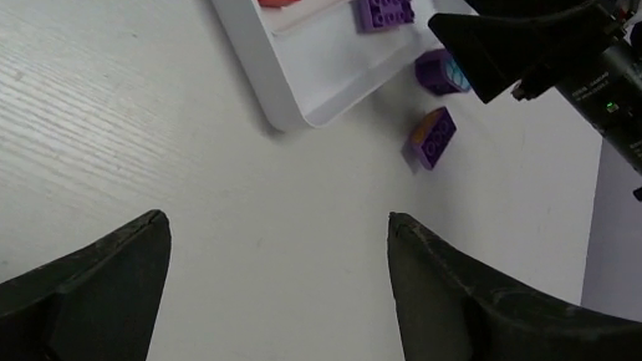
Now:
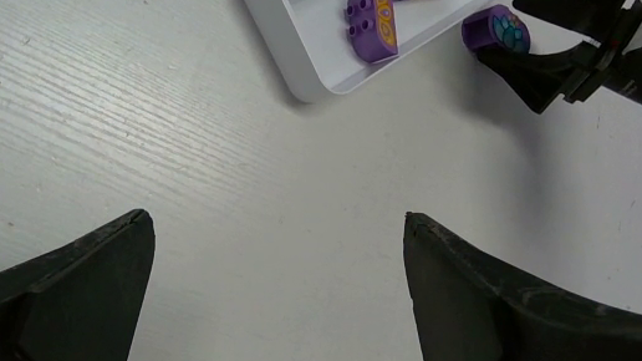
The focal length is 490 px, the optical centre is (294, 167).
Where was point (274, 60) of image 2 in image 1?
[253, 91]
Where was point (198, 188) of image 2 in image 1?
[184, 217]
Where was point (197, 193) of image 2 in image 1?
[183, 222]
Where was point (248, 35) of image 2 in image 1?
[230, 67]
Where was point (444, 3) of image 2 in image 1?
[403, 37]
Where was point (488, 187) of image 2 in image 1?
[434, 202]
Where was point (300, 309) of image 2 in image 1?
[275, 325]
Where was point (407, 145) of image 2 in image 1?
[368, 167]
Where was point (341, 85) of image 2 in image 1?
[314, 115]
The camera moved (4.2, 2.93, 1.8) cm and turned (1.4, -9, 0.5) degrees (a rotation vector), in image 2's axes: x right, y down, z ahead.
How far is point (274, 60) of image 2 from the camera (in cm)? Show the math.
Same point in image 1: (253, 91)
Lens distortion: small
With the camera's turn undone = (253, 91) rotated by (-1.4, 9, -0.5) degrees = (330, 103)
Shift in x = 330 - 274 = 56 px
Pixels from centre = 330 - 294 = 36 px
Depth = (focal length × move right - pixels from centre × move ahead) / shift = (490 × 4.2 - 36 × 1.8) / 56 = (2058 - 64.8) / 56 = 1993.2 / 56 = 35.6 cm
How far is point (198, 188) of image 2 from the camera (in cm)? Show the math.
Same point in image 1: (184, 217)
Lens distortion: small
With the camera's turn undone = (184, 217) rotated by (-1.4, 9, -0.5) degrees = (263, 229)
Shift in x = 263 - 198 = 65 px
Pixels from centre = 263 - 294 = -31 px
Depth = (focal length × move right - pixels from centre × move ahead) / shift = (490 × 4.2 - (-31) × 1.8) / 65 = (2058 - (-55.8)) / 65 = 2113.8 / 65 = 32.5 cm
